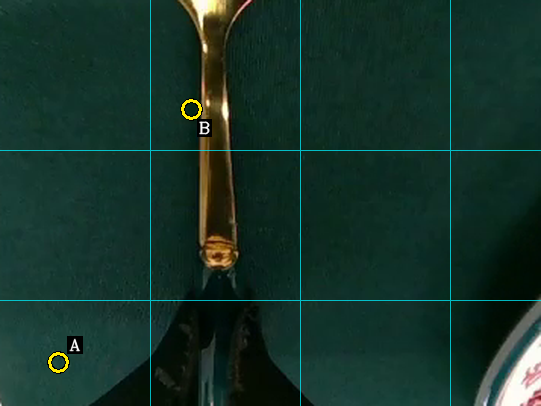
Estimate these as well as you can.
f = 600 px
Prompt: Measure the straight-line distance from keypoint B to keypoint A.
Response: 86 millimetres.

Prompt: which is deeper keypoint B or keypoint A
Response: Keypoint A.

